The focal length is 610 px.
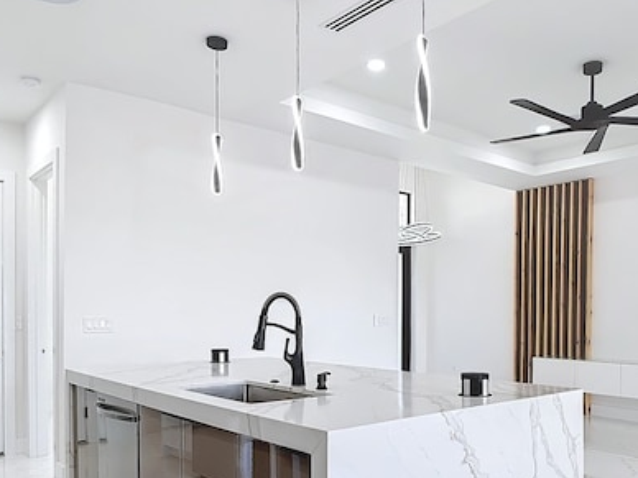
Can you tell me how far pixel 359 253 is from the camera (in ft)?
19.4

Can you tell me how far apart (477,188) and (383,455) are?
688cm

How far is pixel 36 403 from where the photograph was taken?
5.27 m

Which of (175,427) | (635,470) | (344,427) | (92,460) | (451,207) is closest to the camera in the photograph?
(344,427)

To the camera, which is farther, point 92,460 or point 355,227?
point 355,227

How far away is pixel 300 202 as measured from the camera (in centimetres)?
553

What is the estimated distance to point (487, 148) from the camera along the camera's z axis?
6234 millimetres

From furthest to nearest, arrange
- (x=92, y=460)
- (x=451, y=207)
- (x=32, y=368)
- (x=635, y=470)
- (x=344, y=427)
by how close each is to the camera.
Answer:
1. (x=451, y=207)
2. (x=32, y=368)
3. (x=635, y=470)
4. (x=92, y=460)
5. (x=344, y=427)

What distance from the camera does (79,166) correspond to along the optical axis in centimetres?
445

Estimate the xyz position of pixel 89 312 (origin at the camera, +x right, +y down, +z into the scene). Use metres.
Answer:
(-1.54, 0.52, 4.36)

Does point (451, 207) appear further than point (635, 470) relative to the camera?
Yes

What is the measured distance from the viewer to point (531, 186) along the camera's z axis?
7147 millimetres

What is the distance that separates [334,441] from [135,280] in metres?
3.30

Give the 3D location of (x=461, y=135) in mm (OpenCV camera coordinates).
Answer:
(1407, -1014, 6002)

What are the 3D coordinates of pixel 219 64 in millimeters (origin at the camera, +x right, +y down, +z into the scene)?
(-606, -1083, 4088)

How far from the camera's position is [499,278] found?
770 centimetres

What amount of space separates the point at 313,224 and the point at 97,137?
1.89m

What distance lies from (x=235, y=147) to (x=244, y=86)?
0.84m

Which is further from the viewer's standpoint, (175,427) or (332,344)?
(332,344)

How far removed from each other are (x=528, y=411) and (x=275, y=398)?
1.10 m

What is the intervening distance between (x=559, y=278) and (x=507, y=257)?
2.94 feet

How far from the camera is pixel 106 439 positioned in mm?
2938

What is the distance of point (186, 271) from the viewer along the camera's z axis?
15.8ft
